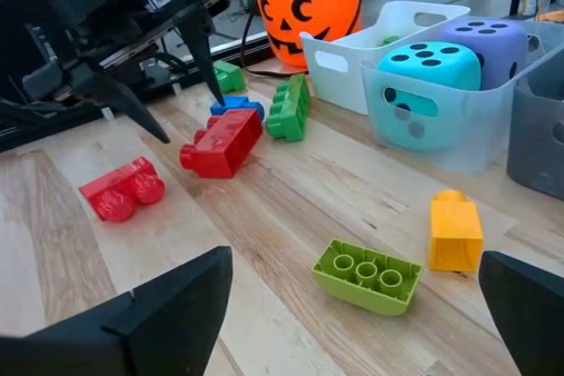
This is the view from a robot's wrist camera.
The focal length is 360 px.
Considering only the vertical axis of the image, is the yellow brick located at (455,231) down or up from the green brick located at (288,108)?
Down
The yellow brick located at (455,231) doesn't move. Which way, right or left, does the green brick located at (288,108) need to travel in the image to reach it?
Right
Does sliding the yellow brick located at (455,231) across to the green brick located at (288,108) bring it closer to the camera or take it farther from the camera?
Farther
